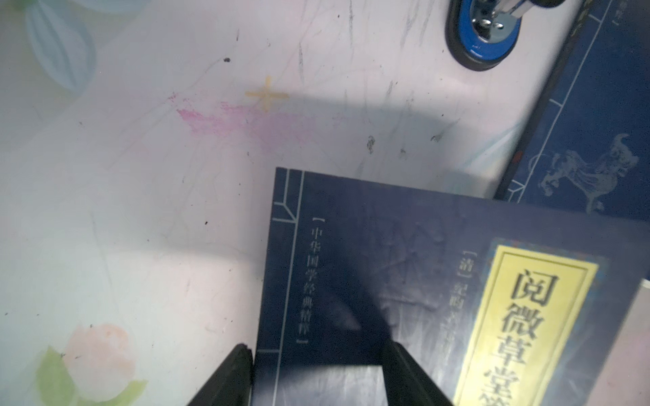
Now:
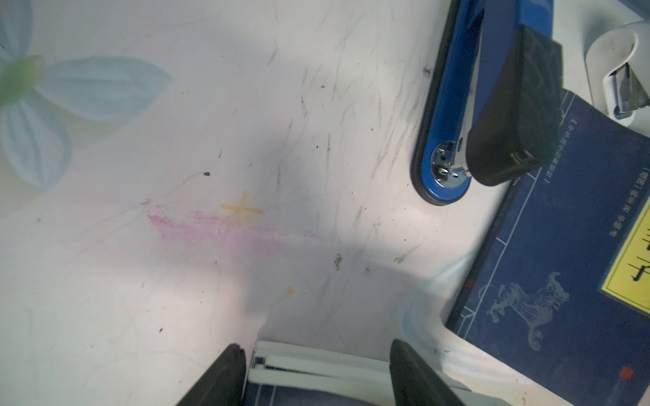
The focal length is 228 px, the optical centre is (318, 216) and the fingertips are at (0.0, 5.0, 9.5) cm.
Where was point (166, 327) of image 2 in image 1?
[210, 220]
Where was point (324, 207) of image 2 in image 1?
[351, 85]
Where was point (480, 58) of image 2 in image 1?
out of view
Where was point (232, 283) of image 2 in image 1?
[266, 173]
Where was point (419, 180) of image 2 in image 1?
[458, 40]
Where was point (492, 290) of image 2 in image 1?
[544, 160]
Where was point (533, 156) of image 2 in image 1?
out of view
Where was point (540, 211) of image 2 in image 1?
[606, 63]
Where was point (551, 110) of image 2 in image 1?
out of view
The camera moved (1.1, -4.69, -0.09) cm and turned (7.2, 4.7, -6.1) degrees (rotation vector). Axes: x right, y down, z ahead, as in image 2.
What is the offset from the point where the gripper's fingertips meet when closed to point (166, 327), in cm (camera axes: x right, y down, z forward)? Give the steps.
Same point in image 1: (210, 220)
Lens distortion: small
With the camera's turn undone = (210, 220) rotated by (-7.2, -4.7, 6.1) degrees = (184, 236)
Parallax in y = 236 - 327 = -91 px
Pixels from centre = 236 - 216 = 20 px
Depth = (focal length * move down - pixels from centre * move ahead) / parallax = (228 * (-4.69) - 20 * (-0.09)) / (-91) = (-1069.32 - (-1.8)) / (-91) = -1067.52 / (-91) = 11.7 cm
Right of the camera: about -7.8 cm
Down from the camera: about 5.4 cm
Offset = (right, down, depth) - fingertips = (-7.8, 5.4, 11.7) - (0.0, 5.0, 9.5) = (-7.8, 0.4, 2.2) cm
Is that point where the fingertips would close? no
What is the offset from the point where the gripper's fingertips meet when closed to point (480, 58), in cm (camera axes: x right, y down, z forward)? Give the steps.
Same point in image 1: out of view, so can't triangulate
Depth by eye: about 12.3 cm
Right of the camera: about 8.8 cm
Down from the camera: about -8.0 cm
Offset = (right, down, depth) - fingertips = (8.8, -8.0, 12.3) - (0.0, 5.0, 9.5) = (8.8, -13.0, 2.8) cm
Is that point where the fingertips would close? no
